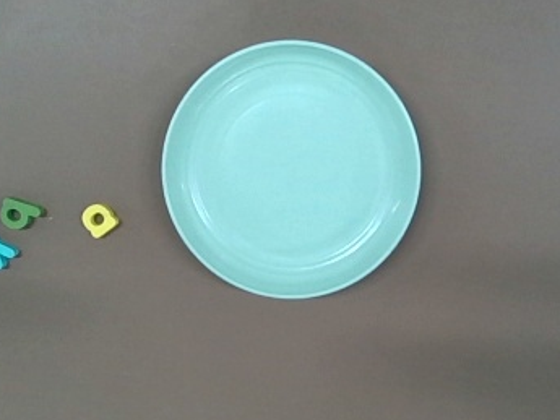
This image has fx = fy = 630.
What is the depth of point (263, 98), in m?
0.487
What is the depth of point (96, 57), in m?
0.495
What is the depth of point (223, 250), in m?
0.507
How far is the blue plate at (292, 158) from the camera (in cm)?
49.0
